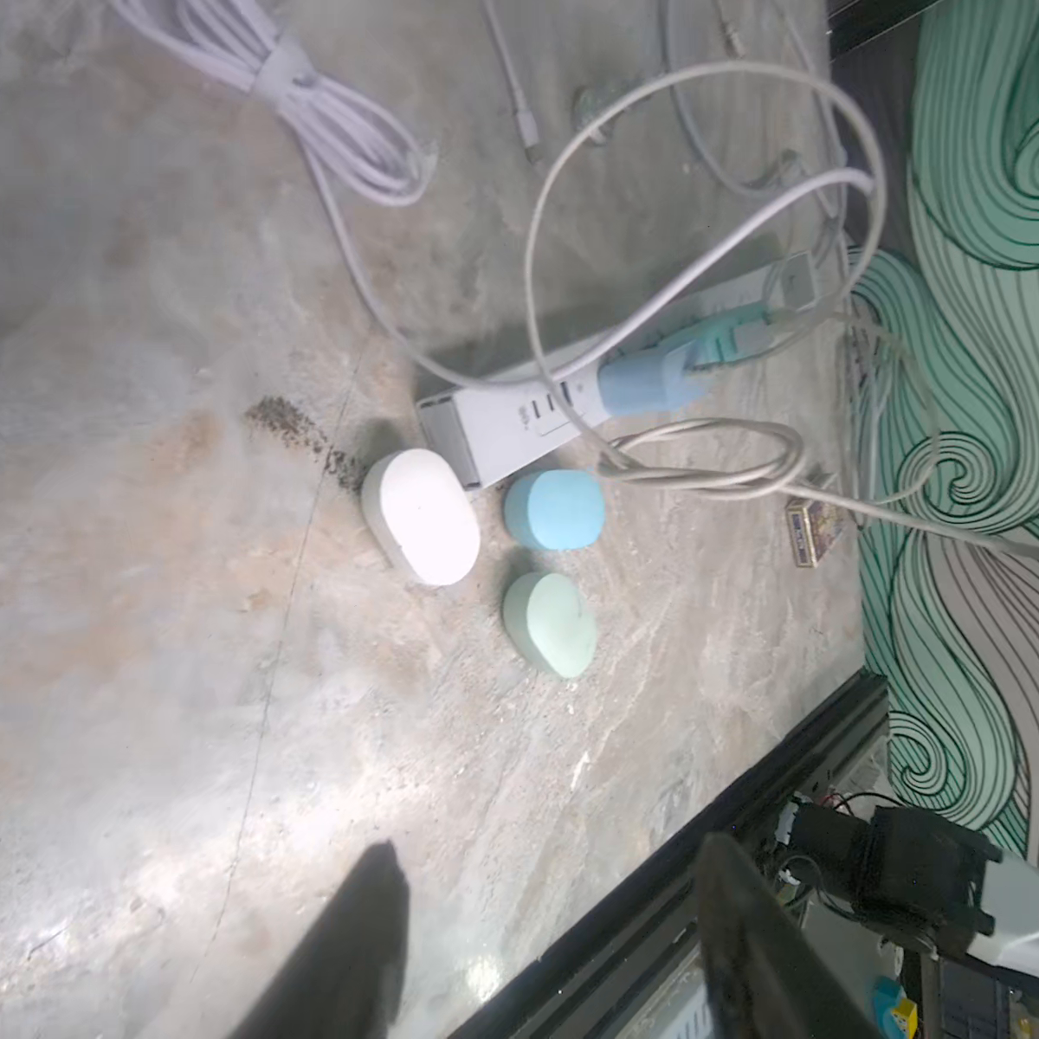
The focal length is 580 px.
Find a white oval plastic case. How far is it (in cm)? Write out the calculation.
Pixel: (422, 518)
Edge pixels: (385, 455), (458, 581)
Apparent span = sqrt((458 - 385)**2 + (581 - 455)**2) = 146 px
Real span ~ 6.1 cm
Distance from the camera = focal length * real span / apparent span = 580 * 6.1 / 146 = 24.2 cm
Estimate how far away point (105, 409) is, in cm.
19.6
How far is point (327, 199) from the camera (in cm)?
24.6
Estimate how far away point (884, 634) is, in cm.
74.3
